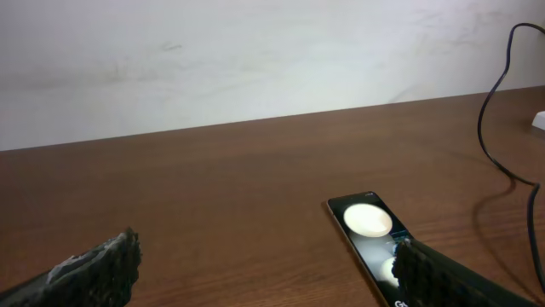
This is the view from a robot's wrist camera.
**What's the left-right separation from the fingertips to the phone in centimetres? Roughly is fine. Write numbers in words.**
Right by twelve centimetres.

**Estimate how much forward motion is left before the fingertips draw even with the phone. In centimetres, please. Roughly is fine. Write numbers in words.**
Eighteen centimetres.

